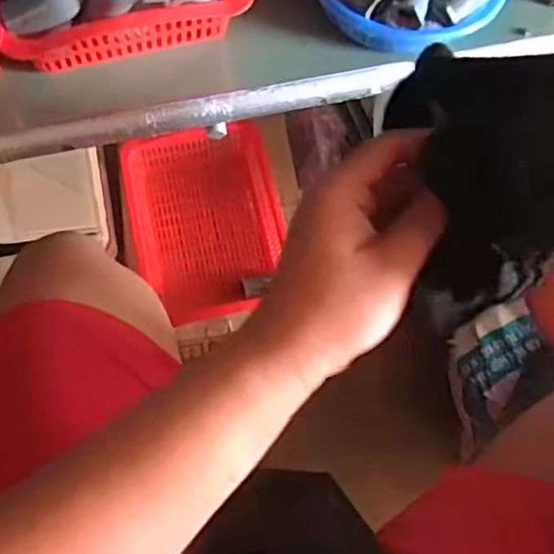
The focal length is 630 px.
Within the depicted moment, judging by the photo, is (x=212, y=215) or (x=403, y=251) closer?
(x=403, y=251)

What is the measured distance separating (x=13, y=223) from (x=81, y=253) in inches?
8.15

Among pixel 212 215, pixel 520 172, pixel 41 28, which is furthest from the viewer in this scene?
pixel 212 215

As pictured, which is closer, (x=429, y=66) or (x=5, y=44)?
(x=429, y=66)

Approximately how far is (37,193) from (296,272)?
58.9 cm

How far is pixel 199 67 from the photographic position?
54.8cm

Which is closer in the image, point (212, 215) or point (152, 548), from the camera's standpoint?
point (152, 548)

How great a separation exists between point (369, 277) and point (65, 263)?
0.387m

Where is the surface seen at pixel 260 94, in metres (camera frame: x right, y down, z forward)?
(-0.014, -0.151, 0.507)

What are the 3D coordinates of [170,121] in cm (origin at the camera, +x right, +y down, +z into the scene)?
(-8.8, -12.8, 50.2)

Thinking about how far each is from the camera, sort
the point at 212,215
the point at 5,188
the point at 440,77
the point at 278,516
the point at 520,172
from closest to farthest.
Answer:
the point at 520,172 < the point at 440,77 < the point at 278,516 < the point at 5,188 < the point at 212,215

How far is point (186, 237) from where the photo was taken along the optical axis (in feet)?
2.997

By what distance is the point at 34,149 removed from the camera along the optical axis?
0.490 metres

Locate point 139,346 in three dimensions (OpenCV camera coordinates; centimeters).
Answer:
(-12.2, 6.0, 55.6)

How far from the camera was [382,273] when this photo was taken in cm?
31.0

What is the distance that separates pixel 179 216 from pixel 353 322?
2.069 ft

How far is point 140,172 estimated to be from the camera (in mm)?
885

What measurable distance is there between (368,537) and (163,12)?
423mm

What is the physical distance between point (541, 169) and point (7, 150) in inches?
15.28

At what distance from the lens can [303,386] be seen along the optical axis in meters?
0.327

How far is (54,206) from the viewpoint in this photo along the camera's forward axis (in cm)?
79.3

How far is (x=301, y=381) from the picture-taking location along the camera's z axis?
32.5 cm

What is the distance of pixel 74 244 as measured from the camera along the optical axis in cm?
61.5
